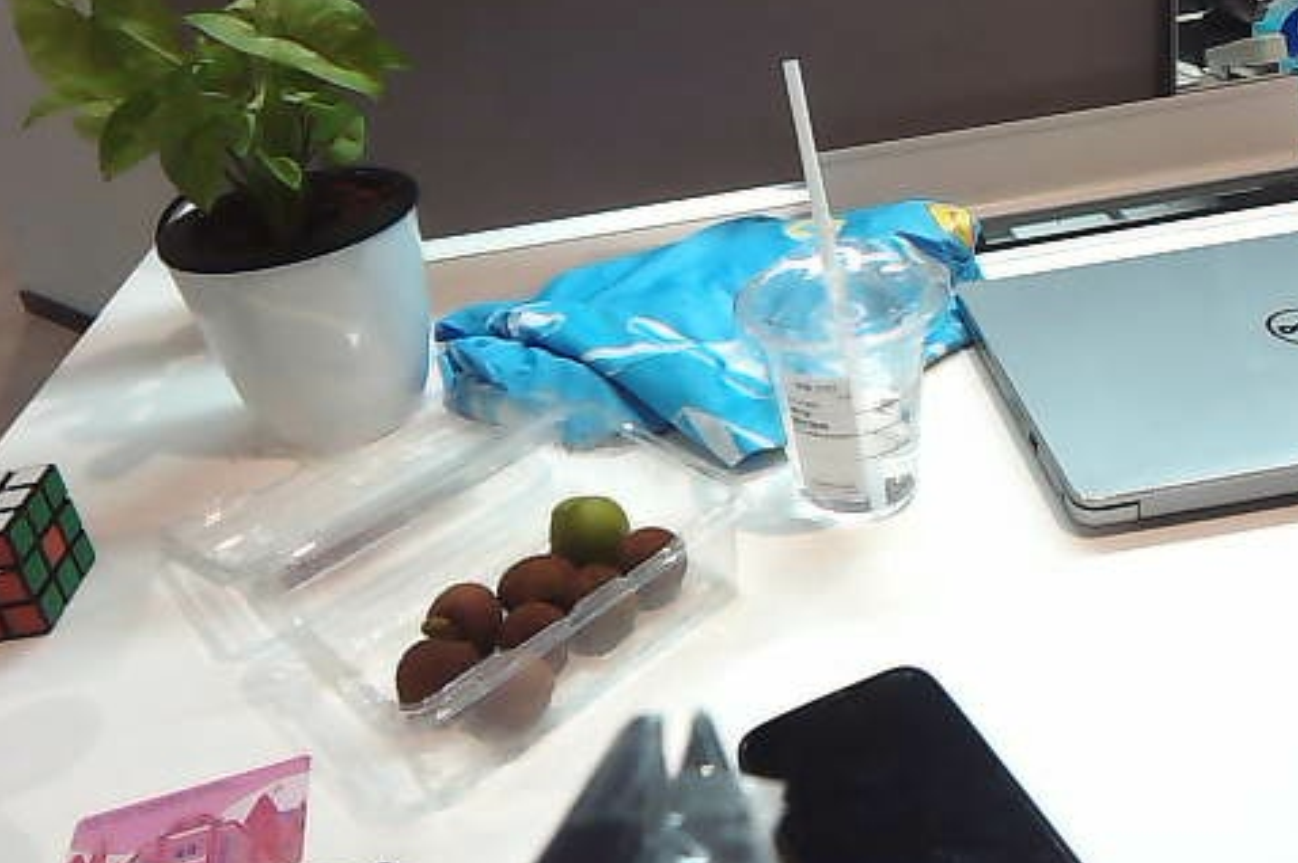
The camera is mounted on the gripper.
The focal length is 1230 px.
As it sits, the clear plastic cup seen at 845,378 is 113 mm tall.
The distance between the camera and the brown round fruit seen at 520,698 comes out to 460 mm.
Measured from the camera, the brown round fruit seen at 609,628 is 484 mm away.
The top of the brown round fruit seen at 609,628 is 48 mm above the table.
